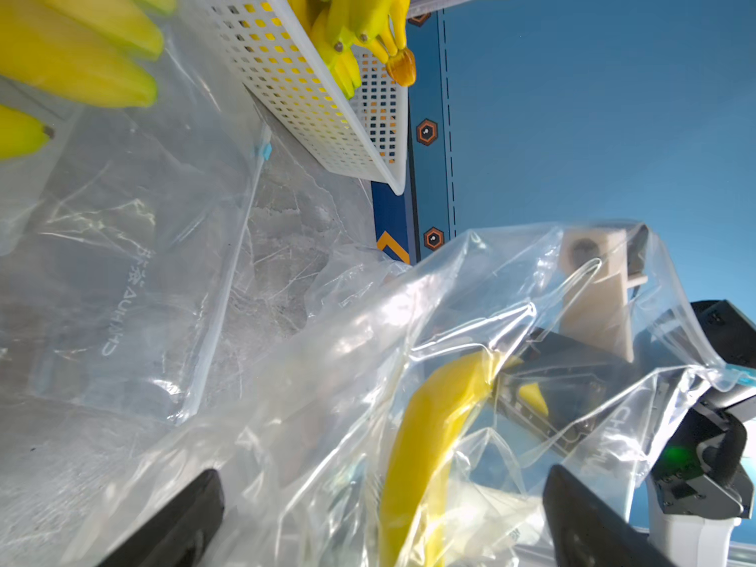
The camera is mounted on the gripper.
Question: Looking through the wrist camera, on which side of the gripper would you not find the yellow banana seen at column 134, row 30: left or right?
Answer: right

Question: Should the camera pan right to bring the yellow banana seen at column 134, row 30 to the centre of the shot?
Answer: no

